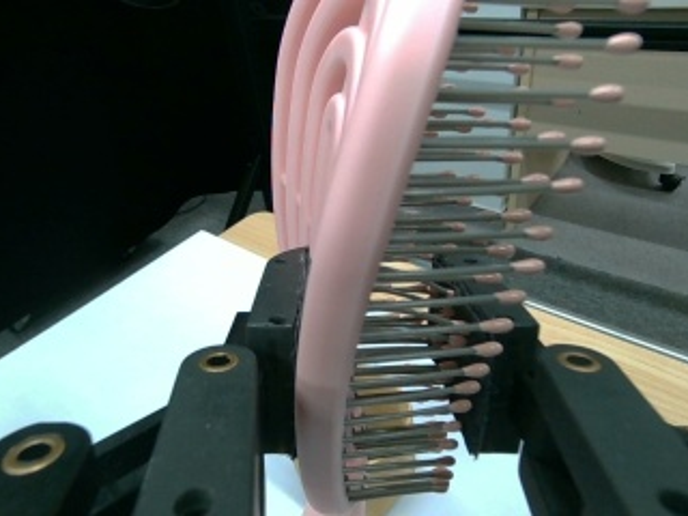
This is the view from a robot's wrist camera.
* **depth at pixel column 213, row 37:** 1.39 meters
* **closest between pixel column 646, row 235 and pixel column 97, row 134:** pixel column 97, row 134
* **shallower of pixel column 125, row 67 and pixel column 110, row 491:** pixel column 110, row 491
* **pixel column 125, row 67 → pixel column 145, row 50 length:** 0.08 meters
